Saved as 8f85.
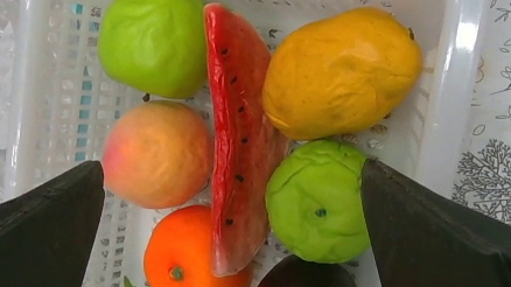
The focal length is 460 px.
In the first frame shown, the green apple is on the left.
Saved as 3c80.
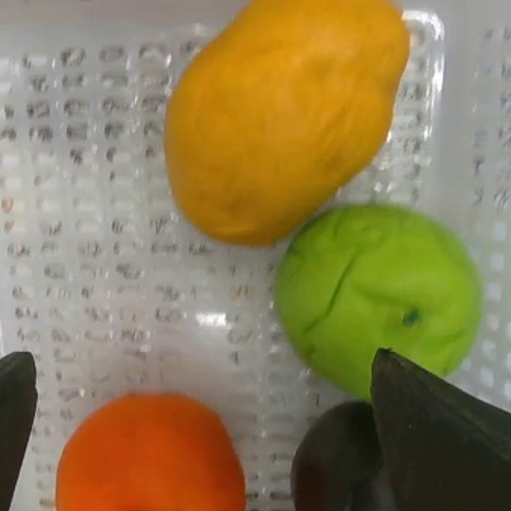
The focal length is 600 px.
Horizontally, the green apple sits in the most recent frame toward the right.
